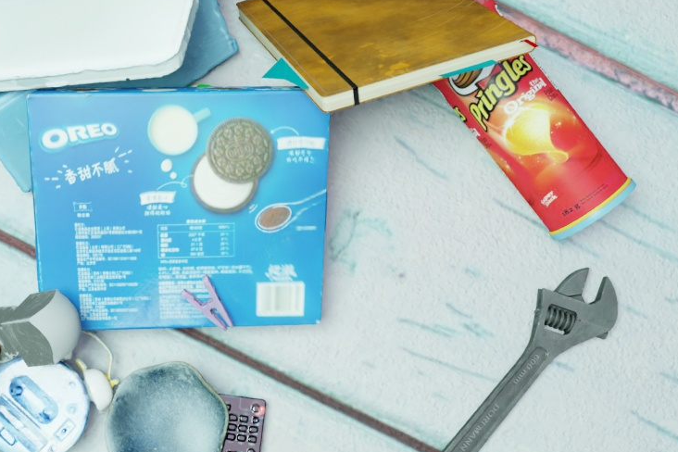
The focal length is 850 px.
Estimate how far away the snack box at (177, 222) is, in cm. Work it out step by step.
Opposite edges: (34, 207), (327, 207)
Actual span ≈ 24.2 cm
Apparent span = 327 − 34 = 293 px
Depth = focal length × actual span ÷ apparent span = 850 × 24.2 ÷ 293 = 70.2 cm
